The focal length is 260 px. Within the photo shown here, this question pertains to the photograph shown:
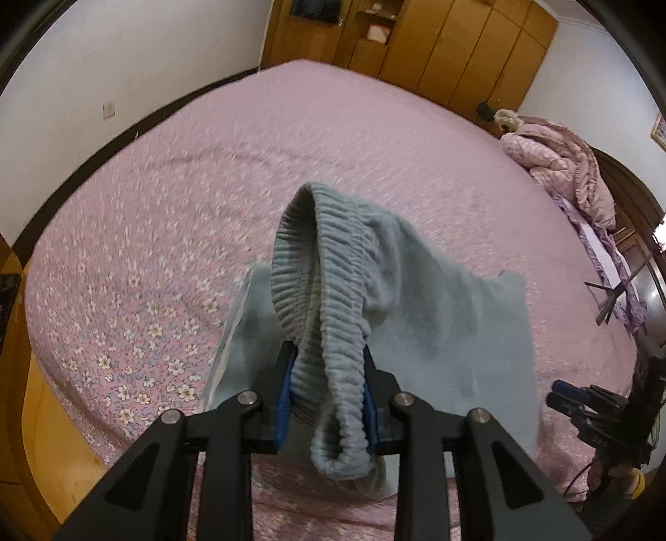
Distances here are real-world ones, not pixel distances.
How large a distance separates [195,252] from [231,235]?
1.47 inches

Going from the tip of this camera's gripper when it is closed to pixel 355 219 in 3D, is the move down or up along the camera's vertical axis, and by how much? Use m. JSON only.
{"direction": "up", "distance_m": 0.064}

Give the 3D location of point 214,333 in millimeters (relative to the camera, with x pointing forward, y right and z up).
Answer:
(173, -78, -36)

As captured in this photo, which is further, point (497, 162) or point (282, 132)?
point (497, 162)

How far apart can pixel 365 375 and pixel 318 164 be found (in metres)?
0.304

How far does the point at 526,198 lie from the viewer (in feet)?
1.930

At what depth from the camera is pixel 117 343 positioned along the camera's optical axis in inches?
5.57

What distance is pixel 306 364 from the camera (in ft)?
0.321

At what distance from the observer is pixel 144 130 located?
1.098 m

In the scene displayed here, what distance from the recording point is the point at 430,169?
42.0 centimetres

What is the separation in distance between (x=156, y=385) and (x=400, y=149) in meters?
0.524

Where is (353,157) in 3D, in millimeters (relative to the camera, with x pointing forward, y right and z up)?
(359, 48, 195)

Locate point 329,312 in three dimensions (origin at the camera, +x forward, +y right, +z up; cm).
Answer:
(9.2, 0.2, -1.0)

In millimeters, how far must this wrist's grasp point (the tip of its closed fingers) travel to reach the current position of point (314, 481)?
96

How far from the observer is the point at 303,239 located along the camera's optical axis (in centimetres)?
12.4

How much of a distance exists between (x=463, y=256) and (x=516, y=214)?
35.1 centimetres

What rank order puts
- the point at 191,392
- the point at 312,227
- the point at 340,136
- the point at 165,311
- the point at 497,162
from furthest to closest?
the point at 497,162
the point at 340,136
the point at 165,311
the point at 191,392
the point at 312,227

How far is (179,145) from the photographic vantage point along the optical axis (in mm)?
290

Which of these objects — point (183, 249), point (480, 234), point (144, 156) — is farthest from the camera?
point (480, 234)

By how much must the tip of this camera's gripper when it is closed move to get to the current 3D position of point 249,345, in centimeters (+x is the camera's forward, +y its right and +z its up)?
(3.5, -4.9, -0.7)

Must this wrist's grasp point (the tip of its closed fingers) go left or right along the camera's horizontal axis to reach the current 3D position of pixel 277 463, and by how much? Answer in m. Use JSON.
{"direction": "left", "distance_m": 0.029}

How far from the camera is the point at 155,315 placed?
0.163 meters

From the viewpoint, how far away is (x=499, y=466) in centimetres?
4.6

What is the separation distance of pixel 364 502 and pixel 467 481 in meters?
0.125

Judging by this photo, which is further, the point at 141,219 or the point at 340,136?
the point at 340,136

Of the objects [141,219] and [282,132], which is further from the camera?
[282,132]

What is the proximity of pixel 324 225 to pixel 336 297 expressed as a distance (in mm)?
30
